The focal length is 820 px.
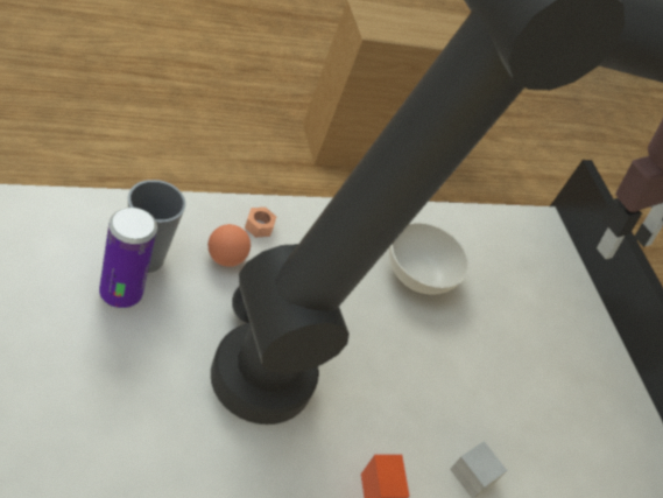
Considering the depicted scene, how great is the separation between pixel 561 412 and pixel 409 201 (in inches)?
20.48

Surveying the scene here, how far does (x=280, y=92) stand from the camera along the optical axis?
2584mm

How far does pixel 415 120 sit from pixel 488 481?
1.599ft

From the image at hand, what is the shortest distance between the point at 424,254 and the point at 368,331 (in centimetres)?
17.8

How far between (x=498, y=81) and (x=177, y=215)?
0.477 meters

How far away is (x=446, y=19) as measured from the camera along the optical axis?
226.7 centimetres

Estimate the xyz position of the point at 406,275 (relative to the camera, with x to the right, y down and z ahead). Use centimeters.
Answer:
(10.4, 3.7, 114.2)

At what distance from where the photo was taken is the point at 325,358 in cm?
91.5

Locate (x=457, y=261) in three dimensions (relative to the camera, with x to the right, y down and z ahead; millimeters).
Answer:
(187, 19, 1210)

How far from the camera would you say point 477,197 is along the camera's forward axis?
2.541 meters

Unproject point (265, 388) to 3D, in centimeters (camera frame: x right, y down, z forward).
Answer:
(-7.7, 16.4, 97.0)

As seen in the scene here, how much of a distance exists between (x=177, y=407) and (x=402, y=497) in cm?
27.8

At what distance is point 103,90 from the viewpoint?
235.8cm

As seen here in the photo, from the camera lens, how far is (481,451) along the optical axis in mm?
1003

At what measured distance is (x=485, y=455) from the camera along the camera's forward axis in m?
1.001

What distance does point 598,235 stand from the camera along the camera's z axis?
1304 mm

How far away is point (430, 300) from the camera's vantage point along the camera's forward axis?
118.8 cm
